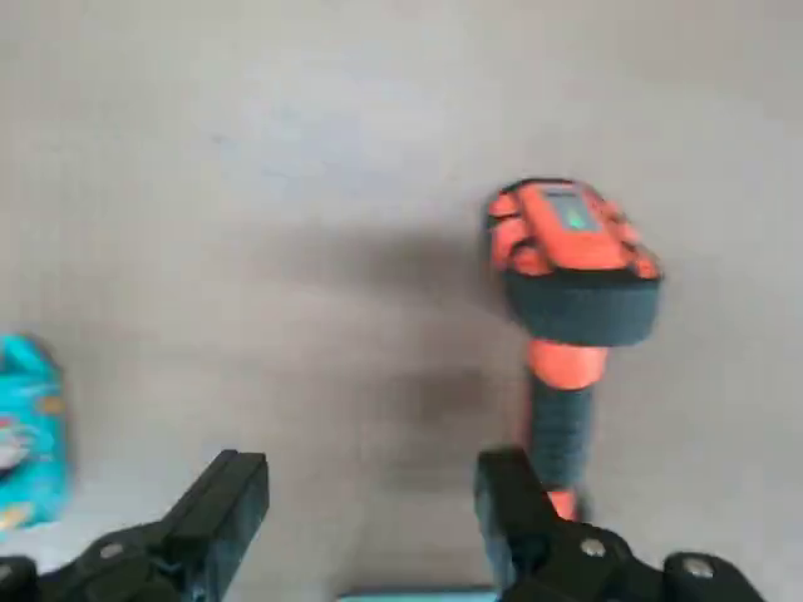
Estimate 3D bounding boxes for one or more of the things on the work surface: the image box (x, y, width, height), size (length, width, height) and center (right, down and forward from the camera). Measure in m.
orange black power drill: [486, 178, 176, 341]; [0.166, 0.063, 0.092]; [0.072, 0.025, 0.244] m

